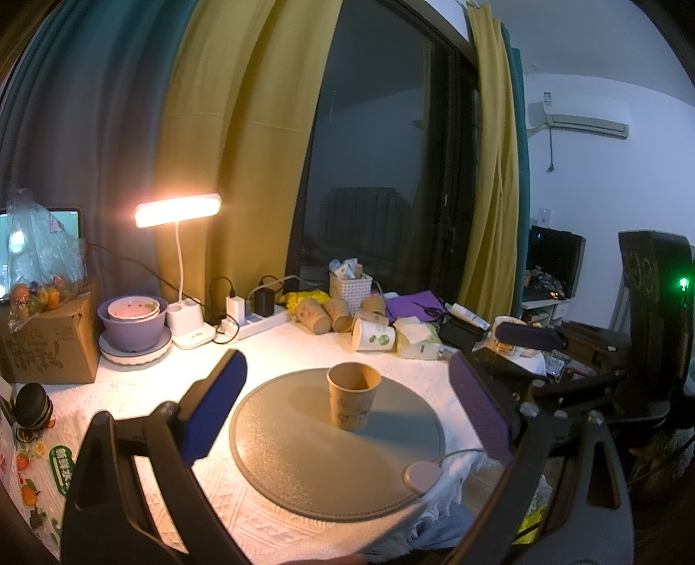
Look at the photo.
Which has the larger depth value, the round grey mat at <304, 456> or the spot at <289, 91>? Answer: spot at <289, 91>
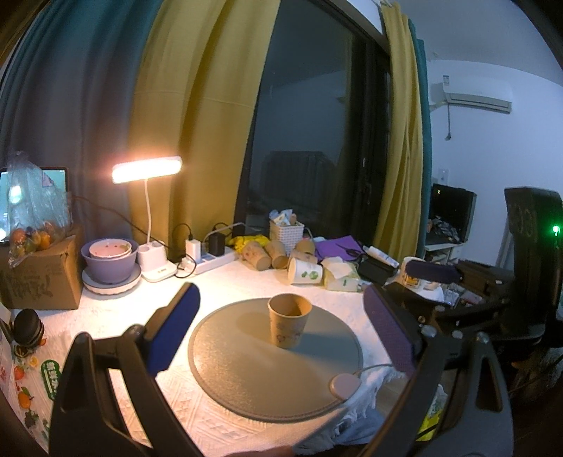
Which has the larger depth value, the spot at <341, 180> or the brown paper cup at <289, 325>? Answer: spot at <341, 180>
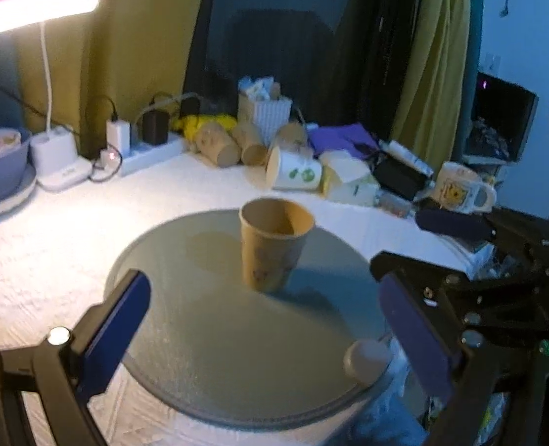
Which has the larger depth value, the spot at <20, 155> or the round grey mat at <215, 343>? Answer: spot at <20, 155>
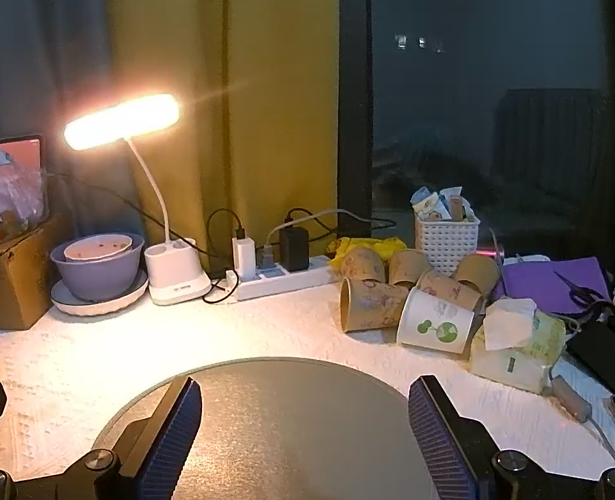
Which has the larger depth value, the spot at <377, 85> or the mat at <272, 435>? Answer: spot at <377, 85>
